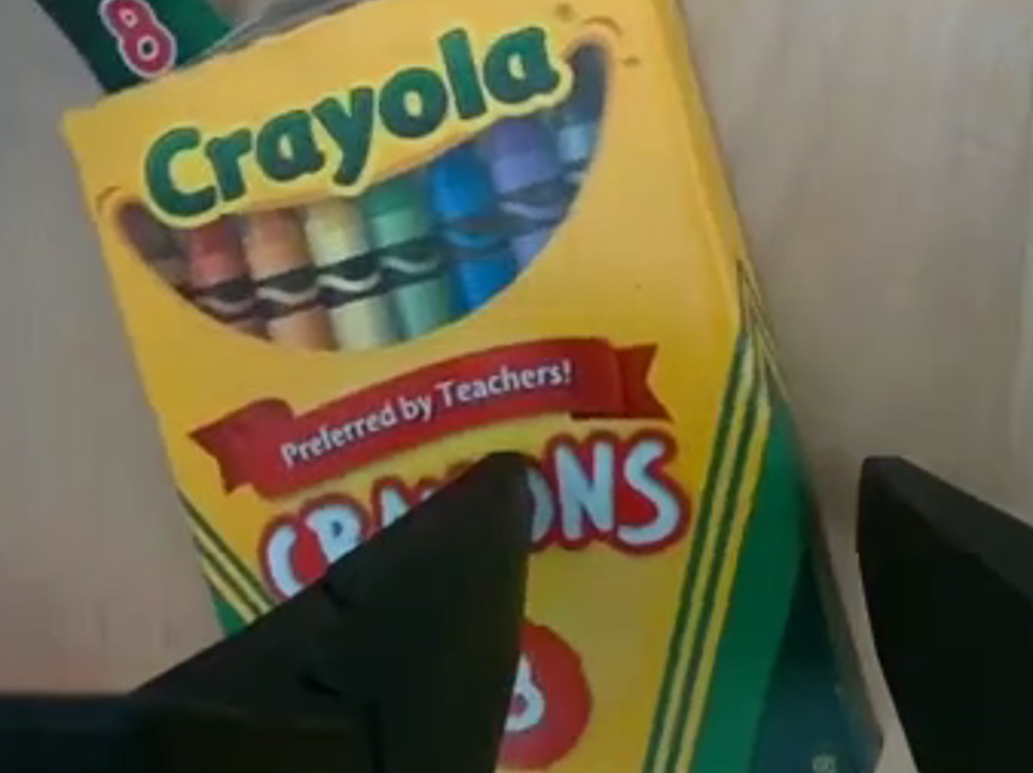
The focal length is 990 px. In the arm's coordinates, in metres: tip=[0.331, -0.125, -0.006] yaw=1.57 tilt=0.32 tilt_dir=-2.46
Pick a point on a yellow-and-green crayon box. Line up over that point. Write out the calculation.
Yellow-and-green crayon box: at (438, 352)
Spot straight below the gripper: (689, 502)
Error right in the image ≈ -0.027 m
Error up in the image ≈ 0.017 m
Image right, in the arm's axes = (cos(yaw), sin(yaw)) = (cos(1.57), sin(1.57)) = (0.001, 1.000)
Image up, in the arm's axes = (-sin(yaw), cos(yaw)) = (-1.000, 0.001)
Move = error right × image right + error up × image up = -0.027 × (0.001, 1.000) + 0.017 × (-1.000, 0.001) = (-0.017, -0.027) m
Target = tip + move = (0.331, -0.125) + (-0.017, -0.027) = (0.314, -0.152) m
Length of the move = √((-0.017)² + (-0.027)²) = 0.032 m
Lined up to begin with (within 0.02 m)? 0.032 ≥ 0.02, so no
